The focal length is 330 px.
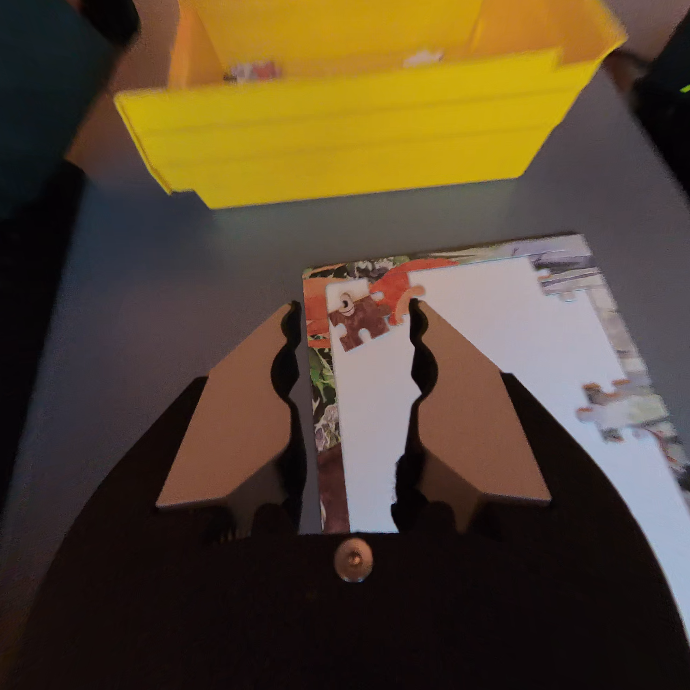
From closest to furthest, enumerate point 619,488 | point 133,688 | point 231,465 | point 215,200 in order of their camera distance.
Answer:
point 133,688
point 231,465
point 619,488
point 215,200

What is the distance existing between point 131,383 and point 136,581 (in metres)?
0.207

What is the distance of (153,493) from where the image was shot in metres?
0.067

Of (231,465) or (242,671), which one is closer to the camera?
(242,671)

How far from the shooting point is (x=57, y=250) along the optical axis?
0.266m

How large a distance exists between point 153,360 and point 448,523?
23.2 cm

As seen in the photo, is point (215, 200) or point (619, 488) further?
point (215, 200)

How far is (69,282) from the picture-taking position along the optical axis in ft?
0.859

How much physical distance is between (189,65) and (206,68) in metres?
0.037

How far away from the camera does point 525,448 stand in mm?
71

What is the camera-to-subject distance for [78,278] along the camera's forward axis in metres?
0.262

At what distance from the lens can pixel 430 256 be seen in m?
0.243

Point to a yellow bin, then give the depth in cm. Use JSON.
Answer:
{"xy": [349, 133], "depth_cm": 20.8}

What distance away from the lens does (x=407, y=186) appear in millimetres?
263

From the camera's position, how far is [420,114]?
0.647ft

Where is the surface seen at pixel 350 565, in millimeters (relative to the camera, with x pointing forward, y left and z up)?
(55, -1, -36)

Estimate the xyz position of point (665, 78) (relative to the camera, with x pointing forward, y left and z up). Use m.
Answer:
(0.274, -0.295, 0.245)

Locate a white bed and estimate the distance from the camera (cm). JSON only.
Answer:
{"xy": [518, 343], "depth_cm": 21.5}

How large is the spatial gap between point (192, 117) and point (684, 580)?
37.0 centimetres
